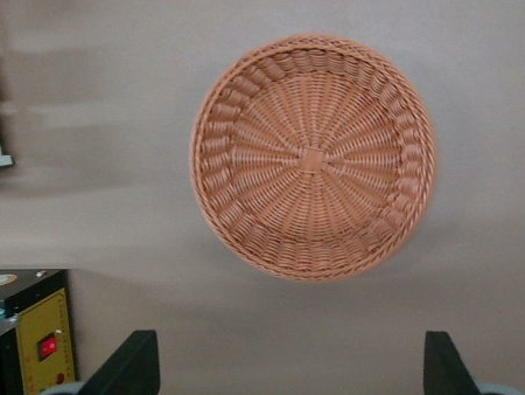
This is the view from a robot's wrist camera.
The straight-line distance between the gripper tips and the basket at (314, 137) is 43.0 cm.
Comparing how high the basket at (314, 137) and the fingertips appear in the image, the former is higher.
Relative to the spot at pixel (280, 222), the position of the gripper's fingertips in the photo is lower.
